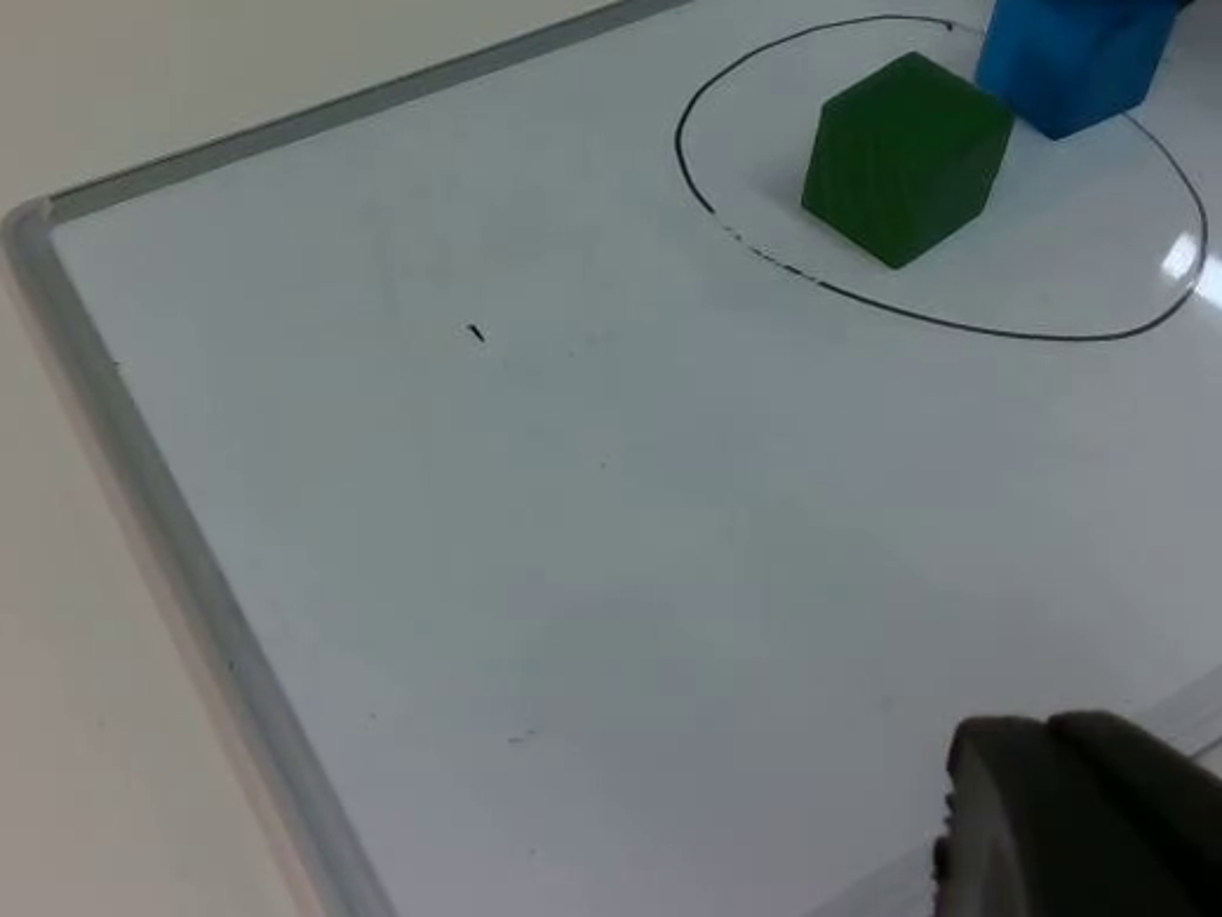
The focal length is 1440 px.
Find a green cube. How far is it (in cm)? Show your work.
Location: (903, 163)
Opposite edges: (849, 237), (957, 75)
Size in pixels = sqrt((957 - 849)**2 + (237 - 75)**2) = 195 px
Physical size ~ 6.9 cm
Depth = focal length * physical size / size in pixels = 1440 * 6.9 / 195 = 51.0 cm
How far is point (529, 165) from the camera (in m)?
0.589
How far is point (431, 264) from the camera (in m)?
0.552
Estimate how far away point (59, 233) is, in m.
0.567
